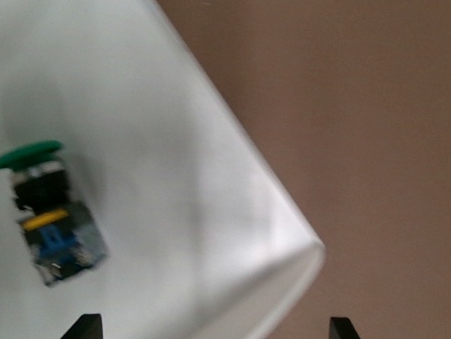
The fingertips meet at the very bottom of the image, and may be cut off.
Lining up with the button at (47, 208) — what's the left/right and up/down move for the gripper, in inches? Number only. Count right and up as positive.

(-4, +2)

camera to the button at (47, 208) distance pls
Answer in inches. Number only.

9

